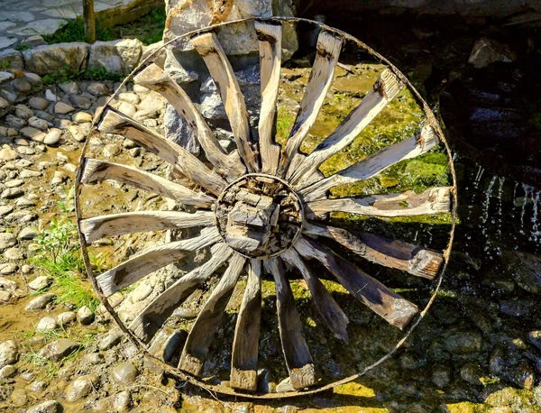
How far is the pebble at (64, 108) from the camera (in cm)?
568.8
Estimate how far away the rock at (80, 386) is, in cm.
355.1
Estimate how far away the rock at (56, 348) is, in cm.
376.0
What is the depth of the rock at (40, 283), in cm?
419.9
